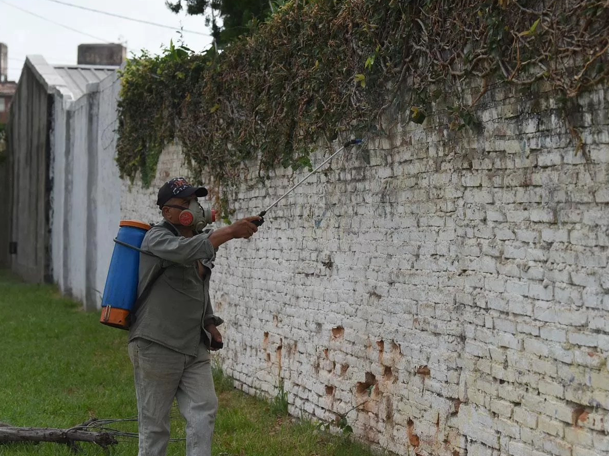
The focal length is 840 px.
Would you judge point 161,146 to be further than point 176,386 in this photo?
Yes

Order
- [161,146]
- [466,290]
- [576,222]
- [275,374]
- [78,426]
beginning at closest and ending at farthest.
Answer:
1. [576,222]
2. [466,290]
3. [78,426]
4. [275,374]
5. [161,146]

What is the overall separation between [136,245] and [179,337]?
645mm

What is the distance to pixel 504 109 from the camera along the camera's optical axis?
4.82 metres

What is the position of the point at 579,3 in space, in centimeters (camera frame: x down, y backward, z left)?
(-112, -417, -138)

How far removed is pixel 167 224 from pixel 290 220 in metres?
2.28

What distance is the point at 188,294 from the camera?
17.9 ft

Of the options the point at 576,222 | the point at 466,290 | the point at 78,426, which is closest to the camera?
the point at 576,222

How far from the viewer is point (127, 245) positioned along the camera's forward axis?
5.38 metres

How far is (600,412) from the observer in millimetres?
4127

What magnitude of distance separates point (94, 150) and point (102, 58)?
103 ft

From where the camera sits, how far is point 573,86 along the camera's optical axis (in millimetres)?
4221

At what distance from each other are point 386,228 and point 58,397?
159 inches

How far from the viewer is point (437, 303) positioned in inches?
217

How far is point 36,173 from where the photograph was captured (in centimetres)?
2199

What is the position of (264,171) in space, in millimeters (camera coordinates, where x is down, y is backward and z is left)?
(-554, -8210, 390)

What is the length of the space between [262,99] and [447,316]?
11.2 feet

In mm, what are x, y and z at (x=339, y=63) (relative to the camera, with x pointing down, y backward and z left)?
(-1296, -6612, -272)

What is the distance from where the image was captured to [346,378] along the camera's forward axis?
21.8 feet

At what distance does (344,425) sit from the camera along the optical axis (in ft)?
21.4

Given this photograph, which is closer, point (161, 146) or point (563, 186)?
point (563, 186)

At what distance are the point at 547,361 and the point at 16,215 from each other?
23.3 m

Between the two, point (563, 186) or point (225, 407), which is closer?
point (563, 186)
